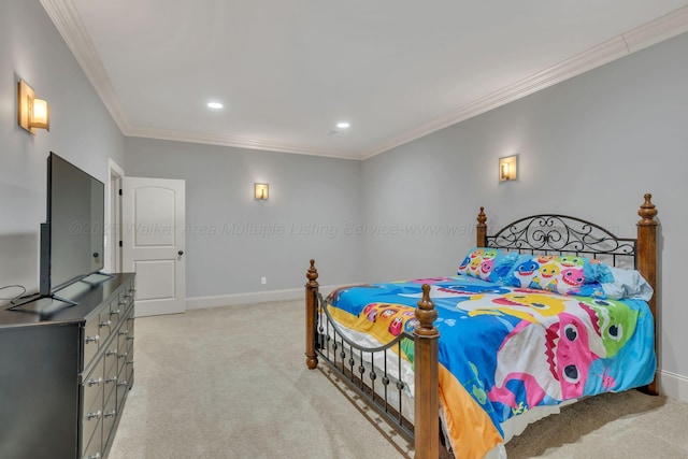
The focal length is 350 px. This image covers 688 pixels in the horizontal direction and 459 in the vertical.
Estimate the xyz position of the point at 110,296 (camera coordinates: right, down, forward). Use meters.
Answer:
(-1.21, 0.35, 1.80)

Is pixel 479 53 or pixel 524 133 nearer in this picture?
pixel 479 53

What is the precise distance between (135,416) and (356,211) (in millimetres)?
4719

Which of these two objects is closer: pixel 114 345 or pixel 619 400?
pixel 114 345

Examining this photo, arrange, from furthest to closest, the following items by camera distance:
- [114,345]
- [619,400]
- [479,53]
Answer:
[479,53] → [619,400] → [114,345]

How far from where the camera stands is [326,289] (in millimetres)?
6105

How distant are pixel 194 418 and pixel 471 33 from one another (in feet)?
10.9

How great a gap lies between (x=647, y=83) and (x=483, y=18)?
1.39 meters

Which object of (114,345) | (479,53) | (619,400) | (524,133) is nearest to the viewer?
(114,345)

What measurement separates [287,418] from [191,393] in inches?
32.6

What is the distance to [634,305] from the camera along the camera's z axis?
7.90 ft

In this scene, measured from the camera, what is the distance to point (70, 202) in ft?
6.00

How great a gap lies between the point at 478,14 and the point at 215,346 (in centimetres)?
367

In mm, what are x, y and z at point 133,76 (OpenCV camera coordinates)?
(-1953, -1418, 3221)

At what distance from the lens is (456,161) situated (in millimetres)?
4352

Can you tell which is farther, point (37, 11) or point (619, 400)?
point (619, 400)

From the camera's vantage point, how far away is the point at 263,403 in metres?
2.41

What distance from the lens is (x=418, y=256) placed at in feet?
16.3

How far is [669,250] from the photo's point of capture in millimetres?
2498

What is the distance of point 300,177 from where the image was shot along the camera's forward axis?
19.4 feet

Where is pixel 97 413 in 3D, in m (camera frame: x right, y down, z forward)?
(-1.12, 0.83, 1.57)

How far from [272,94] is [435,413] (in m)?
3.27

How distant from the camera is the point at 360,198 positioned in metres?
6.45
